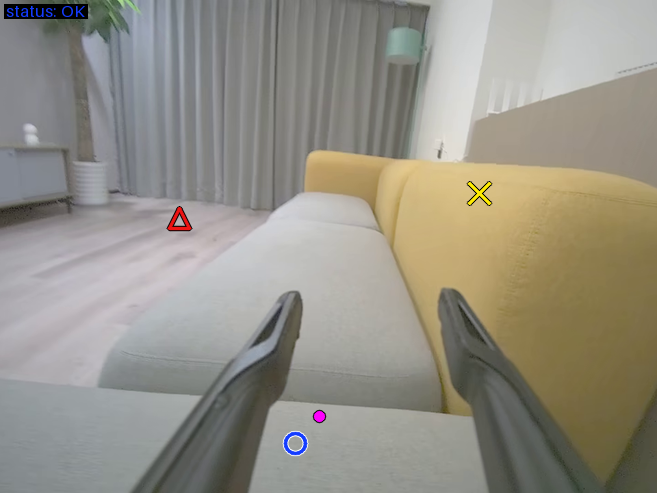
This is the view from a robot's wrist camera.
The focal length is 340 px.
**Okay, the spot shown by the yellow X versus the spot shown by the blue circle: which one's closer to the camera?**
The spot shown by the blue circle, I think.

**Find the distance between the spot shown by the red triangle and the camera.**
About 288.3 cm.

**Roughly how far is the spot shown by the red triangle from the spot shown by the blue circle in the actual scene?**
283.3 cm or so.

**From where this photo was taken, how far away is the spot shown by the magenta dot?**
Close to 38.1 cm.

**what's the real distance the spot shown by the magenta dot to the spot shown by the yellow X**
That's roughly 46.1 cm.

